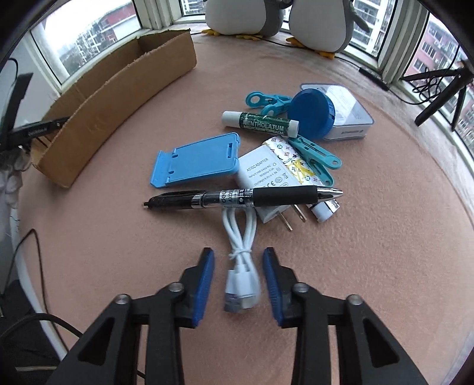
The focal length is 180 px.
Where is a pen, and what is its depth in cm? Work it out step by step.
Position in the image: (260, 197)
Edges: (242, 189), (243, 207)
Size in pixels = √((243 − 242)² + (207 − 189)²) = 18 px
Actual size ≈ 1.1 cm
Depth = focal length × actual size / size in pixels = 180 × 1.1 / 18 = 11.0 cm
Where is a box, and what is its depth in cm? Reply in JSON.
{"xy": [352, 122], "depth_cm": 13.7}
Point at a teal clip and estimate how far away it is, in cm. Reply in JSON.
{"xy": [275, 104], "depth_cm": 15.6}
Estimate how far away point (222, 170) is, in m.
0.123
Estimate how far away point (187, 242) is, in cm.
13.2
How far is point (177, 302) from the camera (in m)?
0.070
